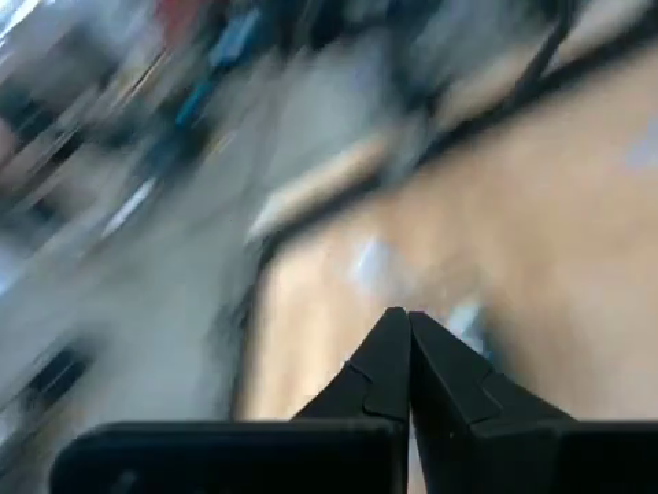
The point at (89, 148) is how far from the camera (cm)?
Approximately 415 centimeters.

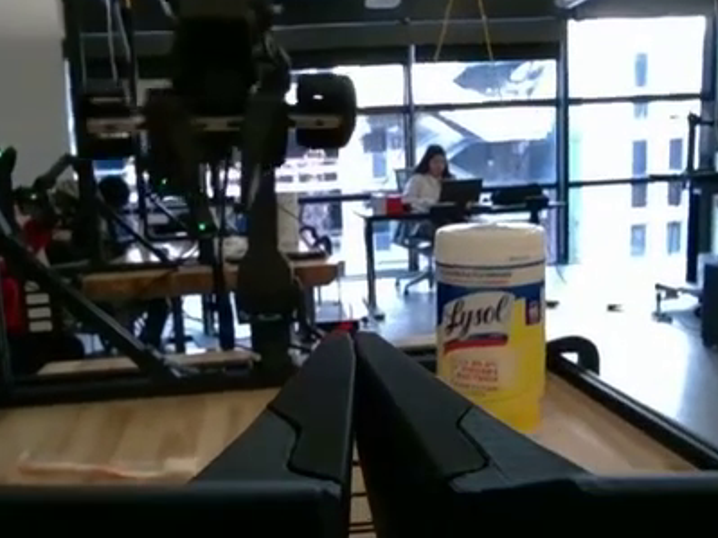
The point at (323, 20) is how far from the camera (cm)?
Approximately 451 centimeters.

